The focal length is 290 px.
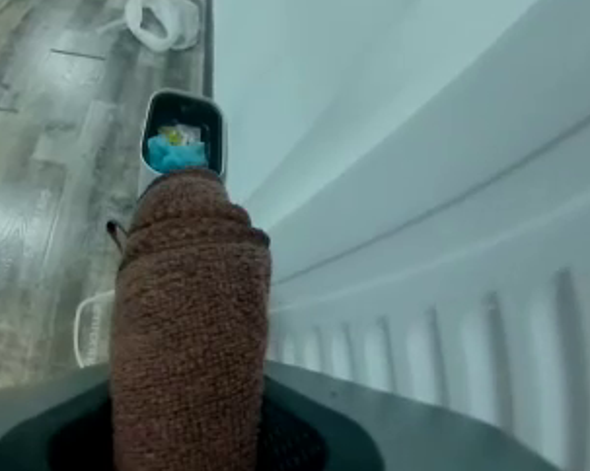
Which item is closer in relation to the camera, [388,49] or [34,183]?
[388,49]

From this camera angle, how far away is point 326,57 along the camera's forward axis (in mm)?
329

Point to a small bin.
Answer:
(182, 139)

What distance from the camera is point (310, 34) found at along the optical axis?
1.171ft

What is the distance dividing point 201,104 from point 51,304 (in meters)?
0.568

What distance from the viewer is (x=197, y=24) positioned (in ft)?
3.109

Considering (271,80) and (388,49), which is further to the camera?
(271,80)

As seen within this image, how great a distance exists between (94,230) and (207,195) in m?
0.633

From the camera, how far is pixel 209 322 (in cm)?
6.4

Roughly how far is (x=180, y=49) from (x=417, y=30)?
3.262 feet

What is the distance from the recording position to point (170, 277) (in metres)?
0.063

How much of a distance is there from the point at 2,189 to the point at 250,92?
24.03 inches

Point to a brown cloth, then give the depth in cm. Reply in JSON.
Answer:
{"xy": [191, 335], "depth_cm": 6.2}

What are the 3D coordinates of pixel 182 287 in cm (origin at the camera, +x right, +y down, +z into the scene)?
(-2.5, 1.2, 6.3)

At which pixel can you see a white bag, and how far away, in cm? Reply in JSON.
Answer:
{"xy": [162, 14], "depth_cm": 86.5}

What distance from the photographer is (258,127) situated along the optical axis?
48.4 cm

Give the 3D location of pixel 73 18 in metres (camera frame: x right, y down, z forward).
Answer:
(-0.755, -0.821, 0.703)

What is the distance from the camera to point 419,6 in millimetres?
211

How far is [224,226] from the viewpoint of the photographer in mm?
73

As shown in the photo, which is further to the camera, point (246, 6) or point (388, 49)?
point (246, 6)
